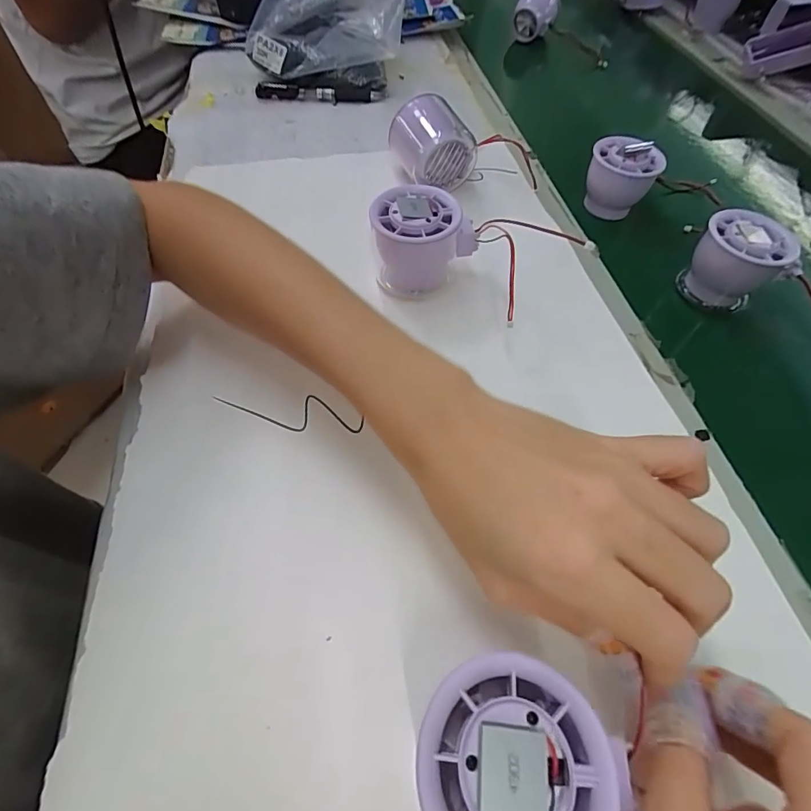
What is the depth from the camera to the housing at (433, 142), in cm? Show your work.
Edges: (402, 106), (463, 182)
Actual size across the line of sight ≈ 8.3 cm
Size in the image = √((463 − 402)² + (182 − 106)²) = 97 px
Focal length ≈ 450 px
Distance from the camera = focal length × actual size / size in the image = 450 × 8.3 / 97 = 38.5 cm
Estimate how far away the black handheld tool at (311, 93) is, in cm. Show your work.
Edges: (255, 91), (384, 94)
Actual size across the line of sight ≈ 14.0 cm
Size in the image = √((384 − 255)² + (94 − 91)²) = 129 px
Distance from the camera = focal length × actual size / size in the image = 450 × 14.0 / 129 = 48.8 cm
